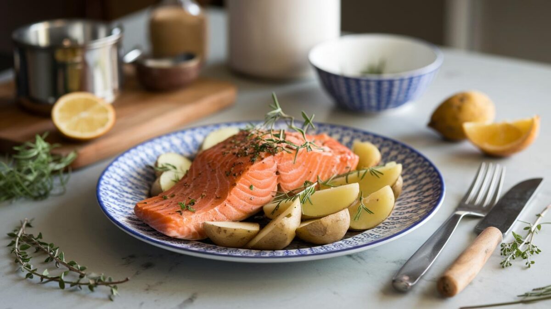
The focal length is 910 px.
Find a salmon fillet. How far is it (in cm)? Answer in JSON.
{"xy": [239, 182], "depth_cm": 66.7}
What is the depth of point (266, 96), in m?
0.987
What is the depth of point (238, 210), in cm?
66.1
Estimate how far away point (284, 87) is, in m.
1.016
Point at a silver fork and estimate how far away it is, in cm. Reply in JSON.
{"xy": [466, 207], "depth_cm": 70.8}
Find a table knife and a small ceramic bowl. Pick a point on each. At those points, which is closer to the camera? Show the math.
Table knife: at (487, 237), depth ≈ 63.4 cm
Small ceramic bowl: at (374, 70), depth ≈ 97.3 cm
Depths: 63.4 < 97.3
Closer to the camera: table knife
